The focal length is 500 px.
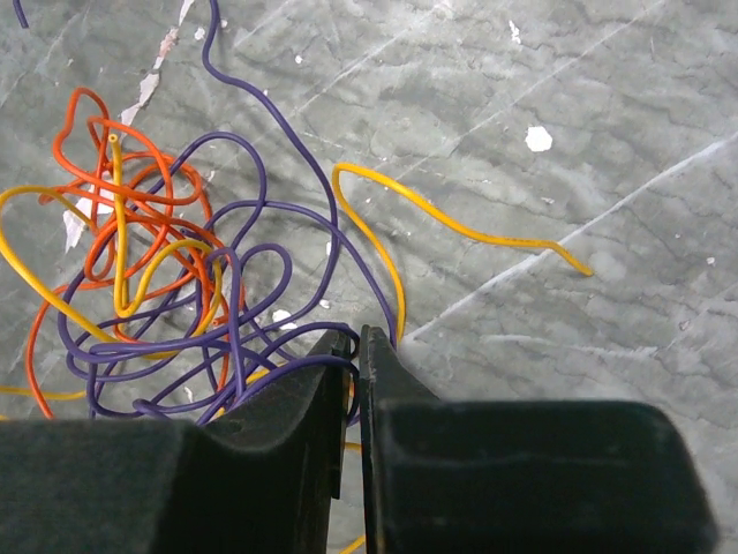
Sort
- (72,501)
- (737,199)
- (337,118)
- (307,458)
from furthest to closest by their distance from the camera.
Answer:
(337,118) > (737,199) > (307,458) > (72,501)

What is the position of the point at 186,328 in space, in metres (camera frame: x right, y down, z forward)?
(-0.063, 0.018, 0.172)

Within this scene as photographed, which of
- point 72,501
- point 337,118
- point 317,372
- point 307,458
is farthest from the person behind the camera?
point 337,118

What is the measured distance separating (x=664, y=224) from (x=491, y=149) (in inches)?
1.98

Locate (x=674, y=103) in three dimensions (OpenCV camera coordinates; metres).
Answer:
(0.079, -0.045, 0.128)

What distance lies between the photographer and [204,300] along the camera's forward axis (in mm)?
157

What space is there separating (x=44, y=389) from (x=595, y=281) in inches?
8.00

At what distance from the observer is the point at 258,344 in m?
0.167

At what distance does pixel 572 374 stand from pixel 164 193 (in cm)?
14.2

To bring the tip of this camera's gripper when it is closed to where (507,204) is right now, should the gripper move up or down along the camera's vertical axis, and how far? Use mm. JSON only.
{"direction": "up", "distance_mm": 38}

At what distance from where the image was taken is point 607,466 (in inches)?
1.24

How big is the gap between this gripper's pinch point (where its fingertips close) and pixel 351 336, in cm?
0.6

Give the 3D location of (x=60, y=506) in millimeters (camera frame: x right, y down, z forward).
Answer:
(-19, 14, 31)

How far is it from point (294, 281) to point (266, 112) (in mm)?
54

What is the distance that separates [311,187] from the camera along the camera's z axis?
0.514 feet

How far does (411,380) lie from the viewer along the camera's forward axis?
0.100 meters

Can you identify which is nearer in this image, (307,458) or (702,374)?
(307,458)

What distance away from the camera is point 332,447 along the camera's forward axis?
0.100m

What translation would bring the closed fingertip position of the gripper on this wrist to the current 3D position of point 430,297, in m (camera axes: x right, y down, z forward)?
(0.022, -0.012, 0.001)

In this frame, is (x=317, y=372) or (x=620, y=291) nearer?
(x=317, y=372)

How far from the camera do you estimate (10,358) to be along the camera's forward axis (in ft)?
0.649

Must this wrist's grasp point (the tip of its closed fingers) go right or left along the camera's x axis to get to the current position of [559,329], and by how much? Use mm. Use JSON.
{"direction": "right", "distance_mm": 58}

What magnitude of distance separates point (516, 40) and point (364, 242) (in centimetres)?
7.1

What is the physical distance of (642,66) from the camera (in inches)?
5.08

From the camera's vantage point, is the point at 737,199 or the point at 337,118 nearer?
the point at 737,199

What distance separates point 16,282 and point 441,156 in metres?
0.168

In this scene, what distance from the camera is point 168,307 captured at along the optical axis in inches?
6.72
